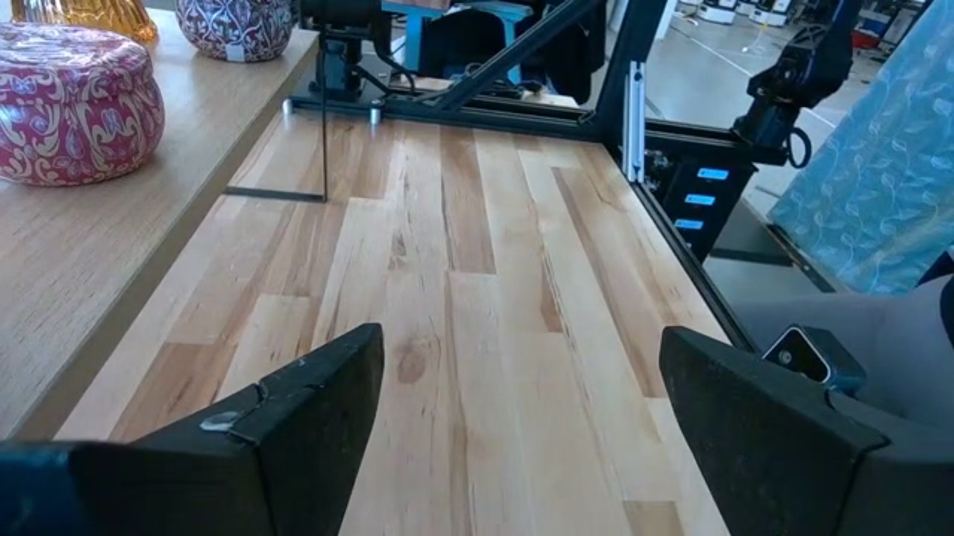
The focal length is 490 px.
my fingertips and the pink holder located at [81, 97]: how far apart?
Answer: About 0.166 metres.
